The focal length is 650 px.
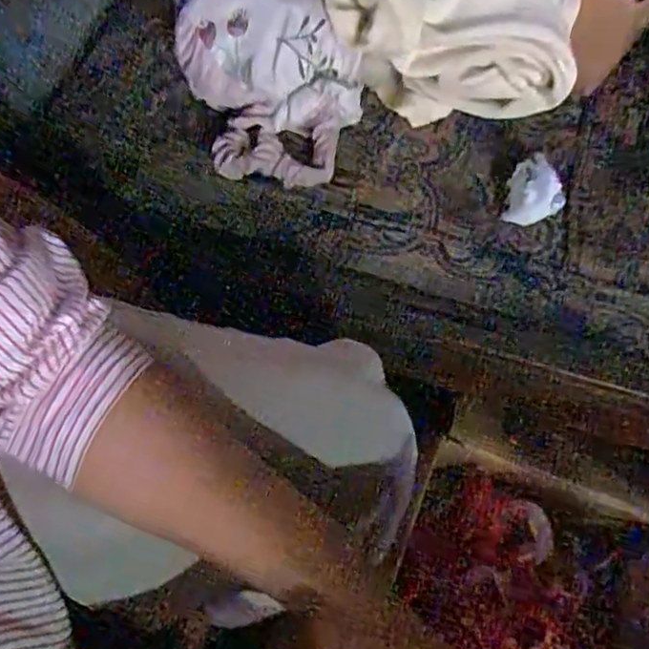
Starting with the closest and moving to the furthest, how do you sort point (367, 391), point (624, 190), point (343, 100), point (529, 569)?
point (367, 391) → point (343, 100) → point (624, 190) → point (529, 569)

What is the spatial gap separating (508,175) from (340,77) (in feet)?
0.554

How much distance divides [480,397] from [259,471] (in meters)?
0.319

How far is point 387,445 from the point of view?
37.1cm

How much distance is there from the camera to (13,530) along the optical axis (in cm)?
32.7

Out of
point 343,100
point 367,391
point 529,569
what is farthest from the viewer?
point 529,569

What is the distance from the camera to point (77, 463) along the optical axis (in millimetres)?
335

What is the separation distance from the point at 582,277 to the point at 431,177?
0.149 metres

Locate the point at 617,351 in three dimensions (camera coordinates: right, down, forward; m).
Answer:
(0.242, 0.022, 0.546)

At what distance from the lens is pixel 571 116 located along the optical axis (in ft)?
2.018

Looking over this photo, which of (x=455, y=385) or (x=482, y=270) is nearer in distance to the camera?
(x=482, y=270)

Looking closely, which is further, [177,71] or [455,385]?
[455,385]

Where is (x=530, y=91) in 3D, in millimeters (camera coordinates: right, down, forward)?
(167, -190, 529)

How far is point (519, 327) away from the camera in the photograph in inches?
21.82

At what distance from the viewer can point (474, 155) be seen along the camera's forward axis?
569mm

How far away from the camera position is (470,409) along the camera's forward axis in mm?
636

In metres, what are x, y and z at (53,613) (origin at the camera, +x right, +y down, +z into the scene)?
(-0.141, 0.150, 0.338)

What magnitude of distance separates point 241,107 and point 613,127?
0.342m

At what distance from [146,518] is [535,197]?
38.4 cm

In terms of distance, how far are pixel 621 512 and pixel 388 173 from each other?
1.308 ft

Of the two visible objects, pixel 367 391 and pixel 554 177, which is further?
pixel 554 177

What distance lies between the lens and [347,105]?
51.0 centimetres

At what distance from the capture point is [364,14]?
19.57 inches
